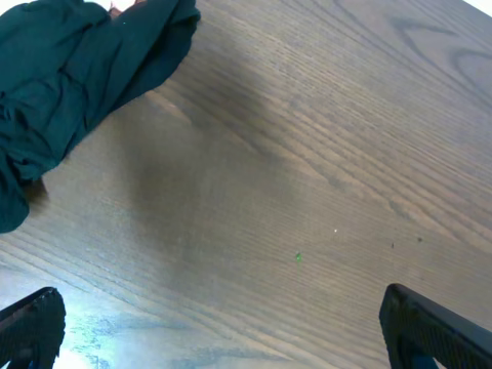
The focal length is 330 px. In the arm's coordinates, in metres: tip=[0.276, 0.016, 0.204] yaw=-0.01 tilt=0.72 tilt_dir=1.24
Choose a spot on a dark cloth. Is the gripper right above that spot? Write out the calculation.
Dark cloth: at (4, 91)
Going straight down, the gripper lands at: (150, 273)
Offset right in the image ≈ -0.120 m
Offset up in the image ≈ 0.135 m
Image right, in the arm's axes = (cos(yaw), sin(yaw)) = (cos(-0.01), sin(-0.01)) = (1.000, -0.010)
Image up, in the arm's axes = (-sin(yaw), cos(yaw)) = (0.010, 1.000)
Move = offset right * image right + offset up * image up = -0.120 * (1.000, -0.010) + 0.135 * (0.010, 1.000) = (-0.119, 0.136) m
Goal = tip + move = (0.276, 0.016) + (-0.119, 0.136) = (0.157, 0.152) m
Length of the move = sqrt((-0.119)^2 + 0.136^2) = 0.181 m
Lined up (within 0.02 m)? 0.181 >= 0.02, so no
